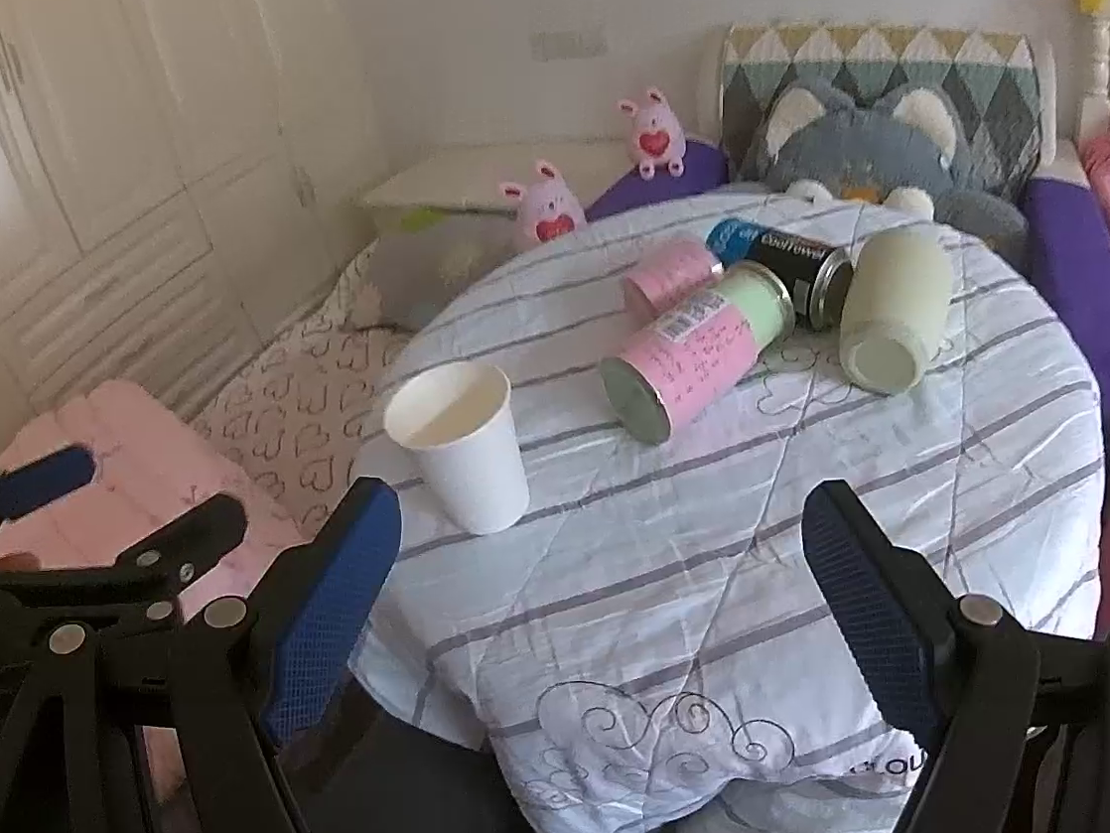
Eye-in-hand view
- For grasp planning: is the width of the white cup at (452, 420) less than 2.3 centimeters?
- No
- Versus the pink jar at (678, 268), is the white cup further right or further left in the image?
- Left
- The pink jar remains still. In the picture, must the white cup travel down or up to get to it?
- Up
